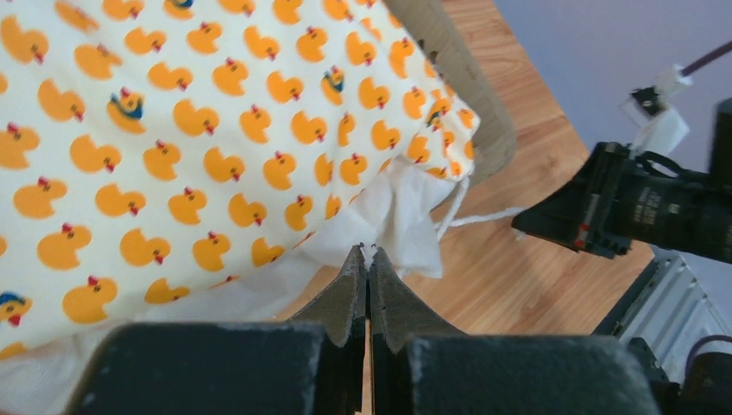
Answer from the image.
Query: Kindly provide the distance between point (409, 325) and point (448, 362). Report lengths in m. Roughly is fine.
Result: Just about 0.04 meters.
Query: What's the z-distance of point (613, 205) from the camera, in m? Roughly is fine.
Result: About 0.32 meters.
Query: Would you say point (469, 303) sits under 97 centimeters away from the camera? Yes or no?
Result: Yes
